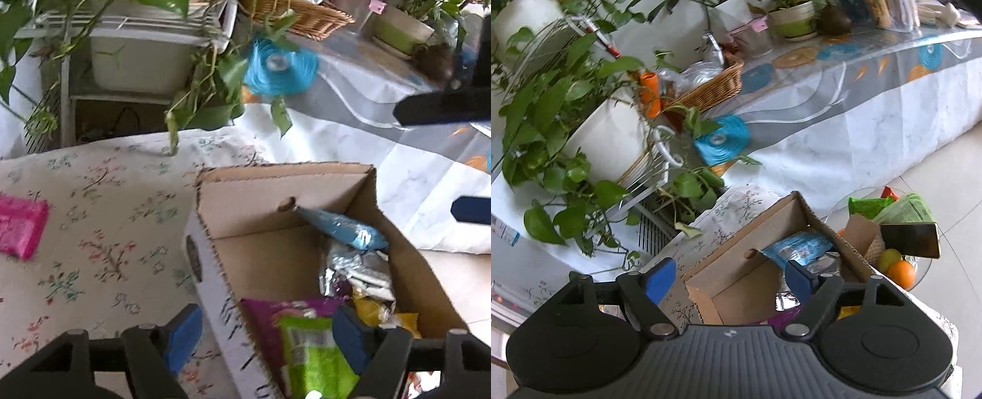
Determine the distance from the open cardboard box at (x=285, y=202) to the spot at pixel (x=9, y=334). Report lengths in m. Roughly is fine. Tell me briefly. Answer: Straight-line distance, the open cardboard box at (x=285, y=202) to the spot at pixel (x=9, y=334): 0.27 metres.
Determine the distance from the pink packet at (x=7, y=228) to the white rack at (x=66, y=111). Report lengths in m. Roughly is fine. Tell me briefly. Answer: Straight-line distance, the pink packet at (x=7, y=228) to the white rack at (x=66, y=111): 0.36 metres.
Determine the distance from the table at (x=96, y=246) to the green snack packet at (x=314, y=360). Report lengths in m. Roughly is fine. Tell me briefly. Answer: Straight-line distance, the table at (x=96, y=246) to the green snack packet at (x=314, y=360): 0.21 metres.
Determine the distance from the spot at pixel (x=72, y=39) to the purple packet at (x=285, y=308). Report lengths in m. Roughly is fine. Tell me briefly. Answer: Straight-line distance, the spot at pixel (x=72, y=39) to the purple packet at (x=285, y=308): 0.31 metres.
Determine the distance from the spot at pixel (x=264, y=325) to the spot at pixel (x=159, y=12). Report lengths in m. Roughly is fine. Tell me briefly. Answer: Straight-line distance, the spot at pixel (x=264, y=325) to the spot at pixel (x=159, y=12): 0.33 metres.
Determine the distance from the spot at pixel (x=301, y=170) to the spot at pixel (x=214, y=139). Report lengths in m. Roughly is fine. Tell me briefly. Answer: Straight-line distance, the spot at pixel (x=301, y=170) to the spot at pixel (x=214, y=139): 0.20 metres.
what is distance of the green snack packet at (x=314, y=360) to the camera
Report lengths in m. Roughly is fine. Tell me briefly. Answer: From the lens, the green snack packet at (x=314, y=360) is about 0.18 metres away.
